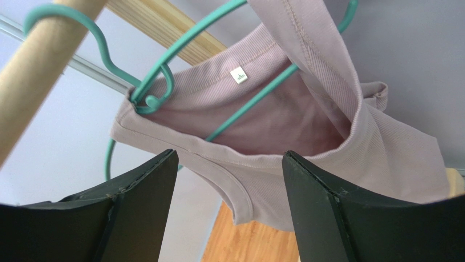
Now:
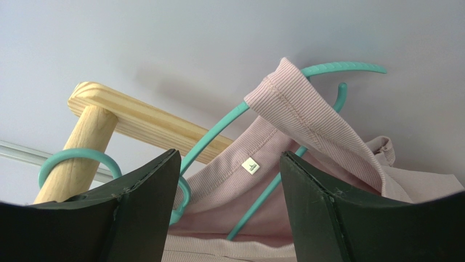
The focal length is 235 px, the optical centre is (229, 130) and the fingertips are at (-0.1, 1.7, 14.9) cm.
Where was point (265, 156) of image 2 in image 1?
[255, 69]
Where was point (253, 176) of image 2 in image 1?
[238, 86]
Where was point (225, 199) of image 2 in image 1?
[208, 103]
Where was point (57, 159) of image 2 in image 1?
[40, 11]
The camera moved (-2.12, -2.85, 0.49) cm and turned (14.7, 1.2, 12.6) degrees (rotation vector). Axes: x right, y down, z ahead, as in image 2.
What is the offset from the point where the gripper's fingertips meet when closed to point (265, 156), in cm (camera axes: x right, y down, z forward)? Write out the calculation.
Same point in image 1: (255, 69)
Lens distortion: small
Without the rotation = (255, 69) rotated by (-14.7, -1.2, -12.6) degrees = (242, 127)
Shift in y = 127 - 156 = -29 px
Pixels from centre = 127 - 130 = -3 px
Depth = (focal length * move down - pixels from centre * move ahead) / shift = (235 * (-2.85) - (-3) * 0.49) / (-29) = (-669.75 - (-1.47)) / (-29) = -668.28 / (-29) = 23.0 cm
Right of the camera = (x - centre x) * depth / focal length = (265 - 229) * 23.0 / 235 = 3.5 cm
Down from the camera = (y - centre y) * depth / focal length = (156 - 130) * 23.0 / 235 = 2.5 cm
Offset = (right, down, depth) - fingertips = (3.5, 2.5, 23.0) - (-0.1, 1.7, 14.9) = (3.6, 0.8, 8.1) cm
Between the fingers? no
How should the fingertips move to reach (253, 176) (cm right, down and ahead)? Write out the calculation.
Same point in image 1: (238, 86)
Lens distortion: small
Without the rotation = (238, 86) rotated by (-14.7, -1.2, -12.6) degrees = (230, 146)
Shift in y = 146 - 176 = -30 px
Pixels from centre = 146 - 130 = 16 px
Depth = (focal length * move down - pixels from centre * move ahead) / shift = (235 * (-2.85) - 16 * 0.49) / (-30) = (-669.75 - 7.84) / (-30) = -677.59 / (-30) = 22.6 cm
Right of the camera = (x - centre x) * depth / focal length = (253 - 229) * 22.6 / 235 = 2.3 cm
Down from the camera = (y - centre y) * depth / focal length = (176 - 130) * 22.6 / 235 = 4.4 cm
Offset = (right, down, depth) - fingertips = (2.3, 4.4, 22.6) - (-0.1, 1.7, 14.9) = (2.4, 2.7, 7.7) cm
Between the fingers? no
